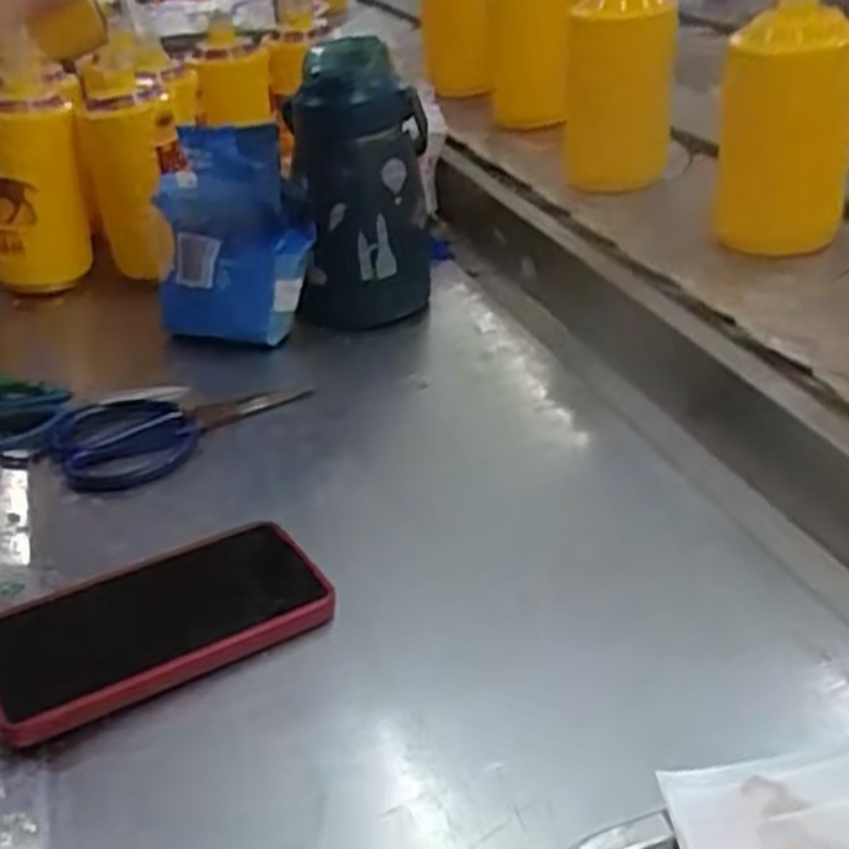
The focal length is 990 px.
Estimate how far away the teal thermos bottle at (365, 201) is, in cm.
76.7
